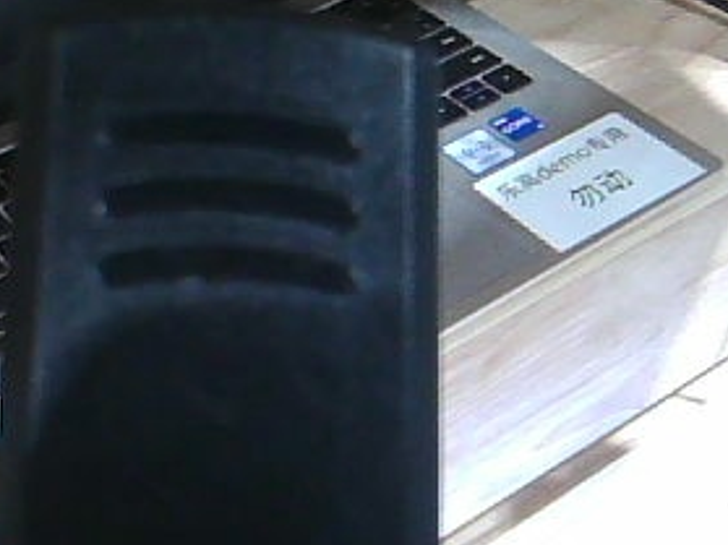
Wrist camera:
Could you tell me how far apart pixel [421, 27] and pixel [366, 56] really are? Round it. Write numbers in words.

Twenty-one inches

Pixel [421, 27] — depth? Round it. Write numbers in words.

Twenty-four inches

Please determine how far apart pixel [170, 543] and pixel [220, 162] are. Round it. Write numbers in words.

One inch

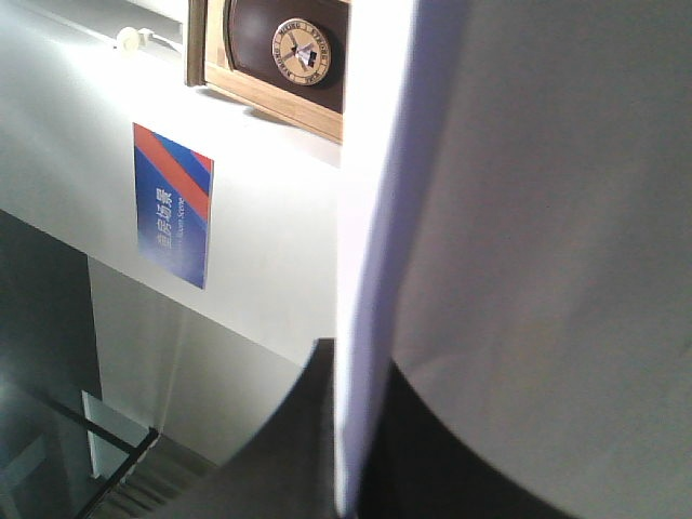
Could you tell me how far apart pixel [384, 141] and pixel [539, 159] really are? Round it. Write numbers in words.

Nine inches

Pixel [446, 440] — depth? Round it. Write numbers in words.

Three inches

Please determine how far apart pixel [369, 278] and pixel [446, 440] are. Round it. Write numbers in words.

One inch

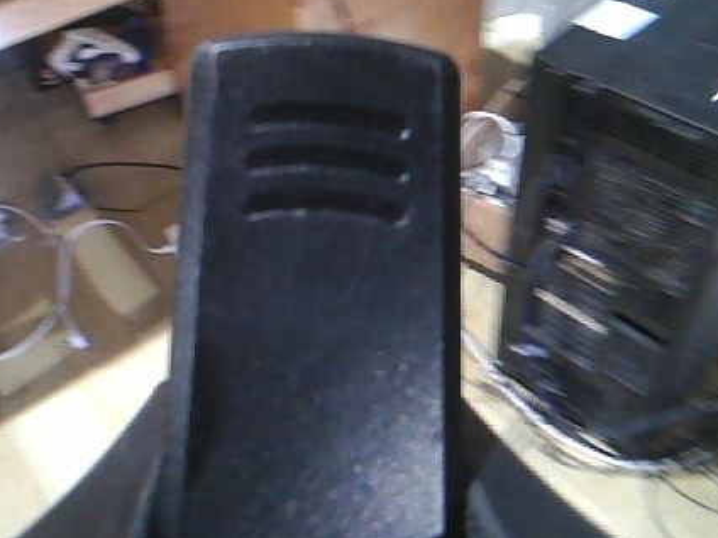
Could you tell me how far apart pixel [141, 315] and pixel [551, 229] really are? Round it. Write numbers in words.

Twenty-nine inches

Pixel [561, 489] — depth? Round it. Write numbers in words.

Forty-eight inches

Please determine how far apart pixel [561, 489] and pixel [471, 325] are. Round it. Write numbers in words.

Twelve inches

